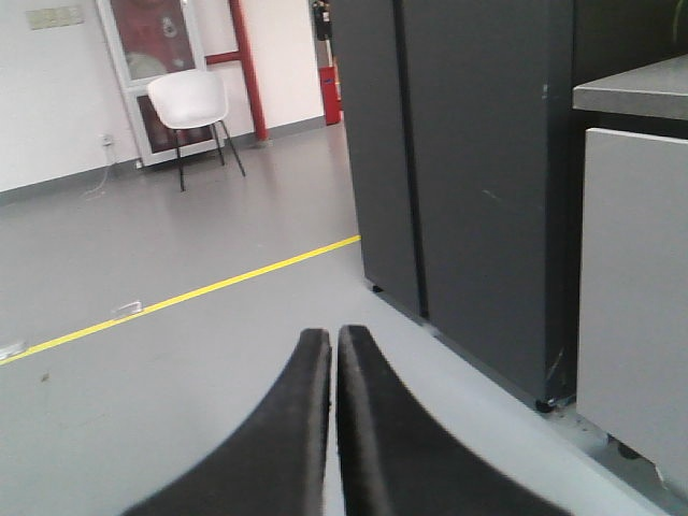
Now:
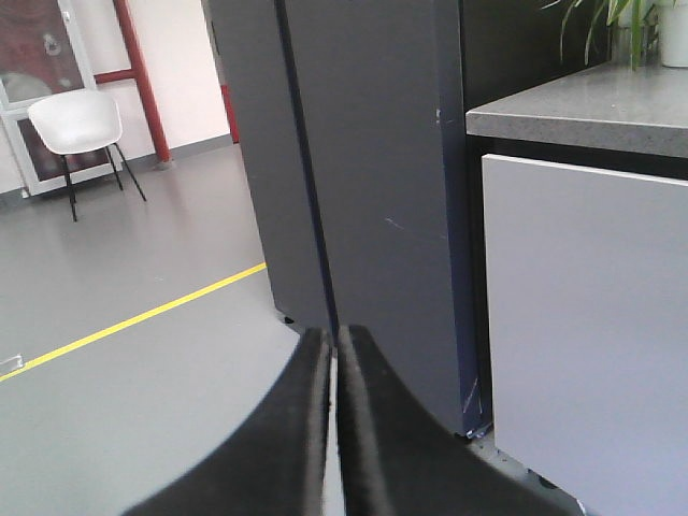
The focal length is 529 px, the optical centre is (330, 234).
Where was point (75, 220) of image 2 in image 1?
[183, 190]
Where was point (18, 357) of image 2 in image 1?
[138, 303]
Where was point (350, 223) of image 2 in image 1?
[447, 195]
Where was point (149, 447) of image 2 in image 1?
[251, 385]
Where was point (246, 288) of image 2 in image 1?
[338, 258]
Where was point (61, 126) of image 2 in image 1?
[175, 103]
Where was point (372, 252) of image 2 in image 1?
[466, 223]
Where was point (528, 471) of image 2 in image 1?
[609, 440]
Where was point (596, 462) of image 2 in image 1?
[679, 431]
